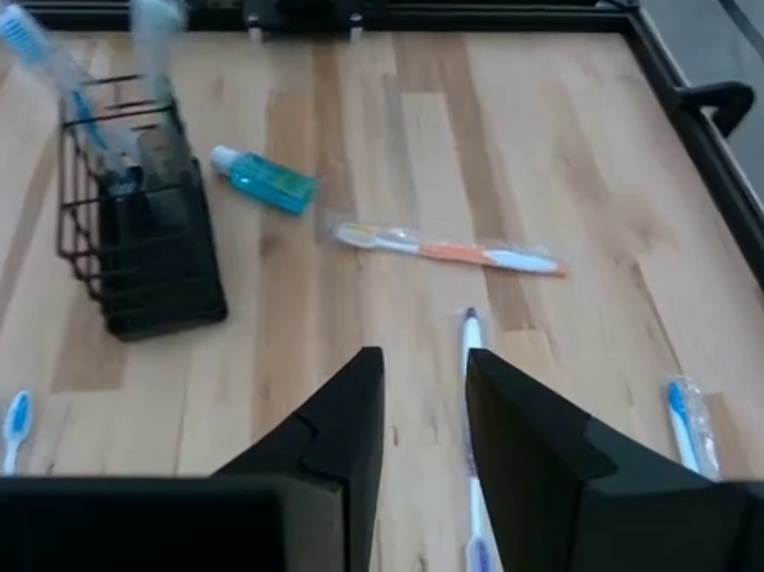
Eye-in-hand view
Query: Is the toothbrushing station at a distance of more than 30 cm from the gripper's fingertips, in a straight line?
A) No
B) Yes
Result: B) Yes
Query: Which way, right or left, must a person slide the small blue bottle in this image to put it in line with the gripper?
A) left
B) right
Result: B) right
